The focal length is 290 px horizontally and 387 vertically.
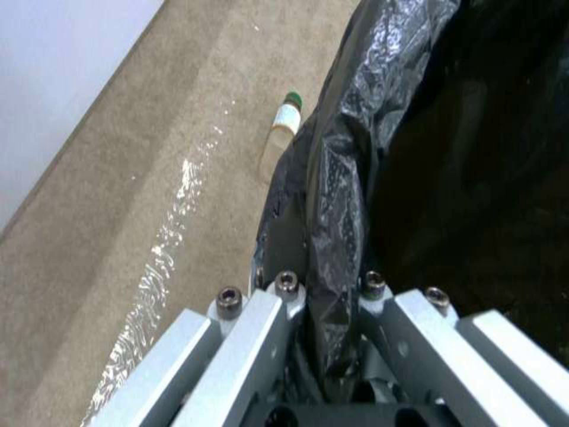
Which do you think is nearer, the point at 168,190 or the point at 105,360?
the point at 105,360

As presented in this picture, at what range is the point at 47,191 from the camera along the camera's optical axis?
47.6 cm

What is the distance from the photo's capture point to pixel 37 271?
43.4 cm

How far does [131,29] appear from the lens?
1.926 ft

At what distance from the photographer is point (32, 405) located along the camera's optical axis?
0.38 meters

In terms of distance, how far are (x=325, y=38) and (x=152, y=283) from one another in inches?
25.65

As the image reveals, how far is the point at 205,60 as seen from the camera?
0.66 m

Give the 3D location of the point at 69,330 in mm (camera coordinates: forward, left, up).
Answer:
(420, 315, -129)

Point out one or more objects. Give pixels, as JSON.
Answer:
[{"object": "crinkly black bag", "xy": [349, 178]}, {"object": "small clear bottle", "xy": [287, 116]}]

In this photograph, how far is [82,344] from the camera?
419mm

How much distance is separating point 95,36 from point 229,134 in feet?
0.86

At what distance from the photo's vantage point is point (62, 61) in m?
0.45

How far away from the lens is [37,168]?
18.00 inches

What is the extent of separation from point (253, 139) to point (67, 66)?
32.8cm

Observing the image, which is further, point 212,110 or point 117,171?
point 212,110

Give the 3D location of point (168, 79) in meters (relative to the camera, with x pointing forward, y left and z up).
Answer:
(0.618, 0.249, 0.214)

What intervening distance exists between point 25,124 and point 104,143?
0.12 m

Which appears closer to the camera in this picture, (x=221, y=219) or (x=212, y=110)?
(x=221, y=219)
